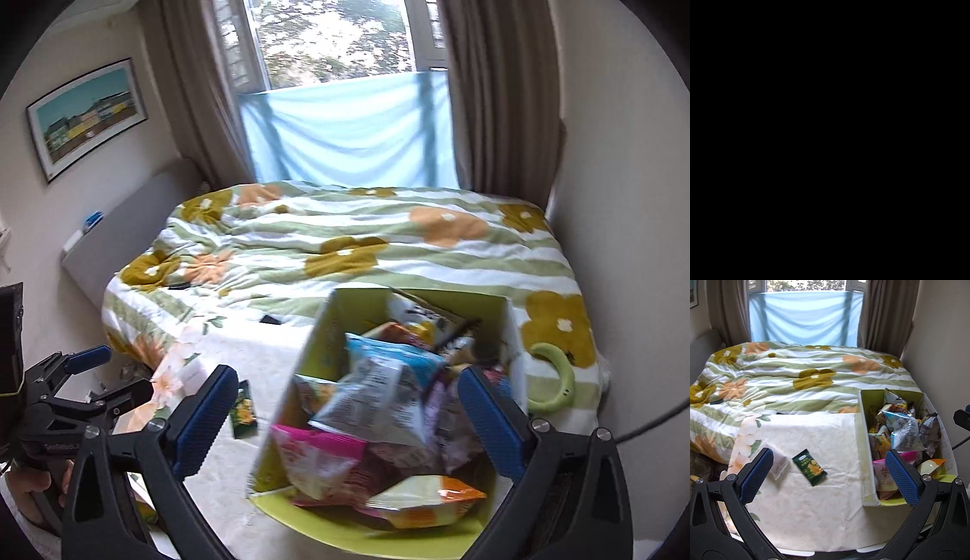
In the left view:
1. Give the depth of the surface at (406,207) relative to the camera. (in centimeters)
Depth: 102.1 centimeters.
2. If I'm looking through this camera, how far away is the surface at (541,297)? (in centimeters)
63.5 centimeters or so.
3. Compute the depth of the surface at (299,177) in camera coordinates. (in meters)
1.604 meters.
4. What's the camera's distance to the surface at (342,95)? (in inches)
Close to 45.9 inches.
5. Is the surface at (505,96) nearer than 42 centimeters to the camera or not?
No.
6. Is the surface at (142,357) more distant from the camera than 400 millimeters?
Yes.
